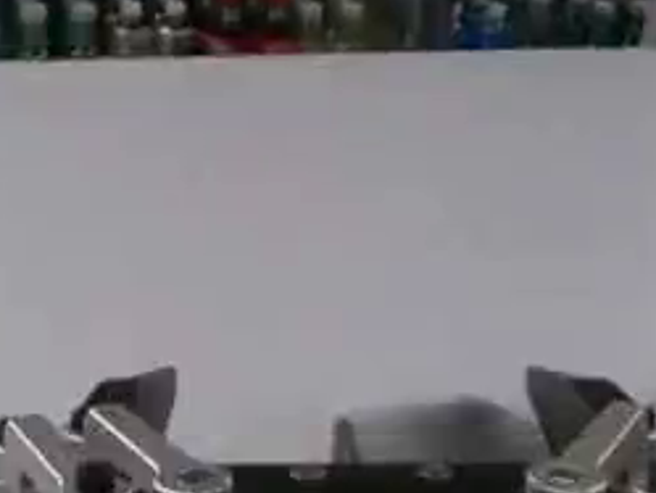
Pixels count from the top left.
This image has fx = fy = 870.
Estimate the depth separation of point (325, 6) relative to point (293, 222). Give it in centimeters.
Approximately 101.5 centimetres.
Are the camera and point (206, 112) less than 90 centimetres apart? Return a boolean.
True
How far does point (594, 177) lie from the point of view of this shot, in centimeters?
Approximately 49.8 centimetres.
Who's closer to the camera, point (404, 117) or point (520, 40)?
Point (404, 117).
